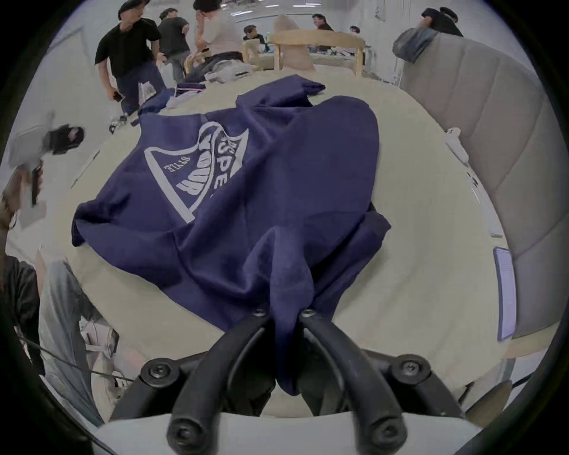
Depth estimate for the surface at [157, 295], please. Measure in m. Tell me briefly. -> About 0.149 m.
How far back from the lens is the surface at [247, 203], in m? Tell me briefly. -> Roughly 0.173 m.
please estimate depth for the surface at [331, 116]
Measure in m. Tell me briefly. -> 0.237 m or so.
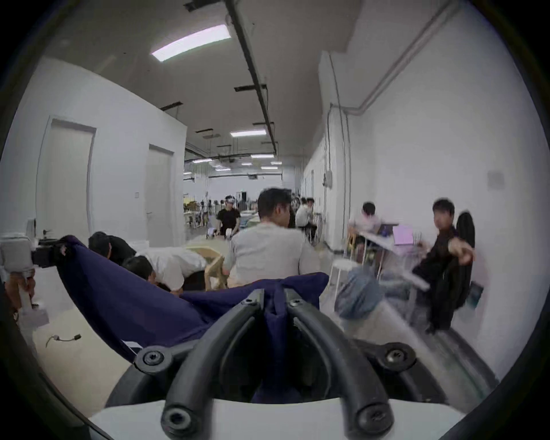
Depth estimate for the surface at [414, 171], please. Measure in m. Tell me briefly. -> About 1.431 m.
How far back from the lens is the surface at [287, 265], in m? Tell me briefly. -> Roughly 0.862 m.
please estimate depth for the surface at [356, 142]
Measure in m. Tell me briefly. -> 2.963 m or so.
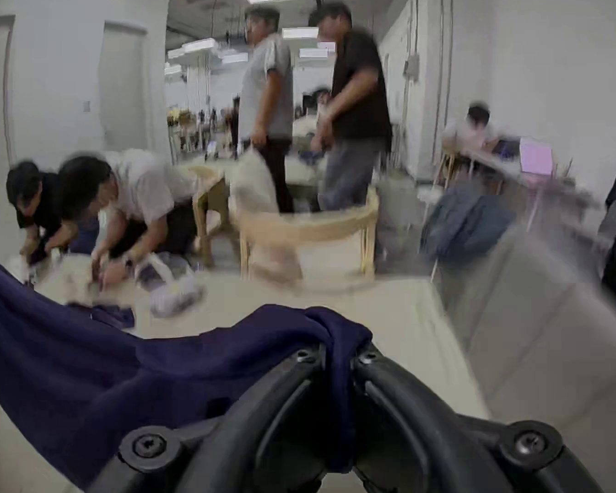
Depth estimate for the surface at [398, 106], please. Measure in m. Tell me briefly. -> About 3.421 m.
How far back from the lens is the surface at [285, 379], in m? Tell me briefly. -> Roughly 0.078 m.
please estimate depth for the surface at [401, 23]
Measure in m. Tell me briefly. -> 2.729 m or so.
